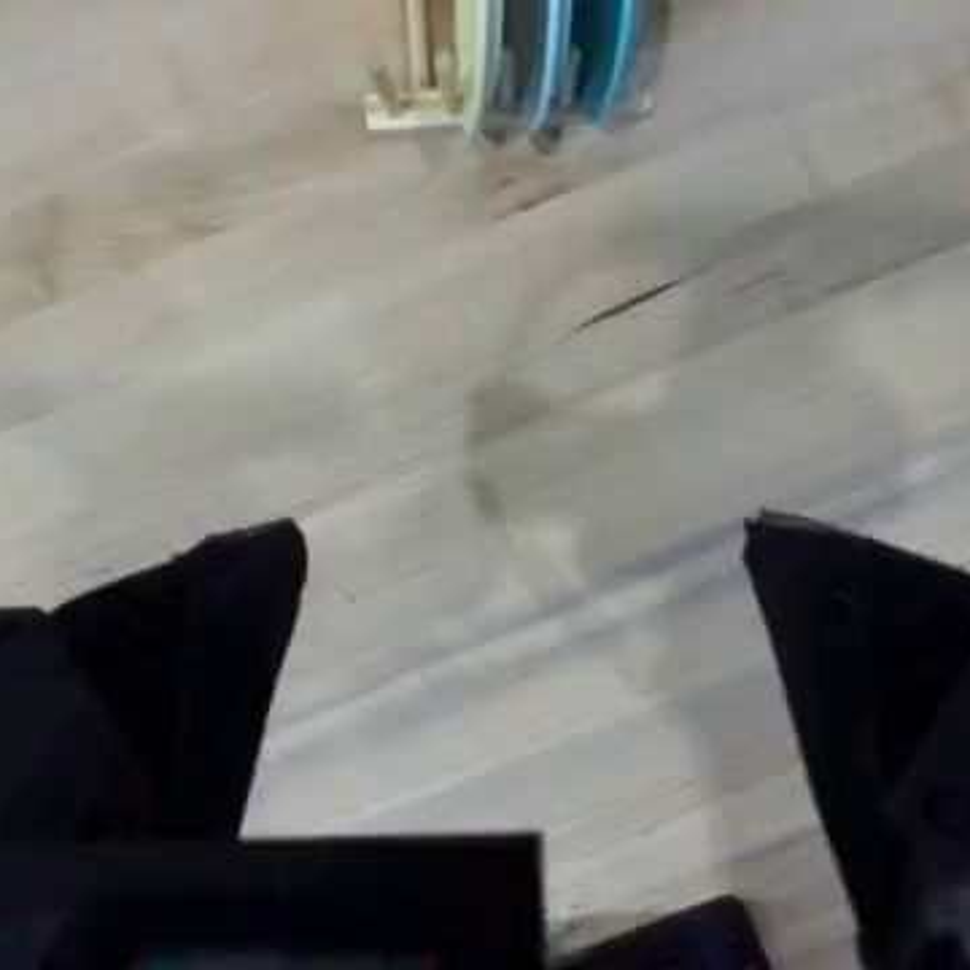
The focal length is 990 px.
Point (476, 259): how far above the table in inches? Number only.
0.0
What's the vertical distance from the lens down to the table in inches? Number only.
18.1
